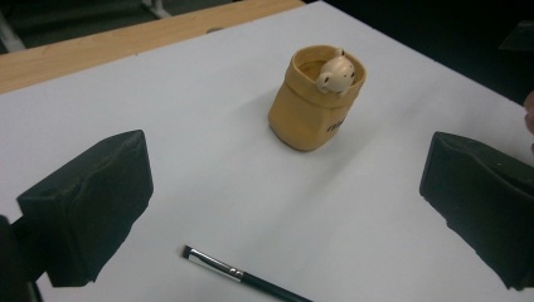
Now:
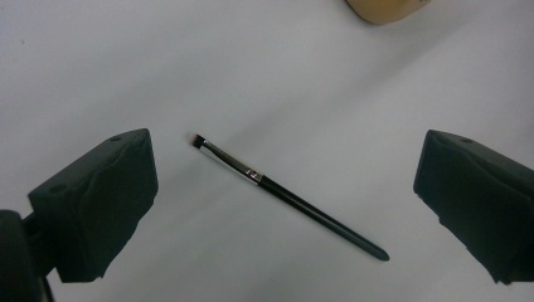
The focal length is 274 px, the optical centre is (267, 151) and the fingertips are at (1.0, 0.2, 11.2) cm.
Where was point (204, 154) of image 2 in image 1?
[192, 262]
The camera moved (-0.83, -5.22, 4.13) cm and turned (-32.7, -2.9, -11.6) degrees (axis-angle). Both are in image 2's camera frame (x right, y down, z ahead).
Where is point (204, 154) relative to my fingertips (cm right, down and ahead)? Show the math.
In image 1: (192, 262)
Lens distortion: small
With the camera's turn undone = (192, 262) rotated by (32.7, 2.9, 11.6) degrees = (206, 85)
Shift in y = 85 - 154 = -69 px
Pixels from centre = 85 - 151 = -66 px
Depth = (focal length * move down - pixels from centre * move ahead) / shift = (274 * (-5.22) - (-66) * 4.13) / (-69) = (-1430.28 - (-272.58)) / (-69) = -1157.7 / (-69) = 16.8 cm
Right of the camera = (x - centre x) * depth / focal length = (204 - 267) * 16.8 / 274 = -3.9 cm
Down from the camera = (y - centre y) * depth / focal length = (154 - 151) * 16.8 / 274 = 0.2 cm
From the fingertips = (right, down, depth) - fingertips = (-3.9, 0.2, 16.8) - (1.0, 0.2, 11.2) = (-4.9, 0.0, 5.6) cm
Between the fingers? no
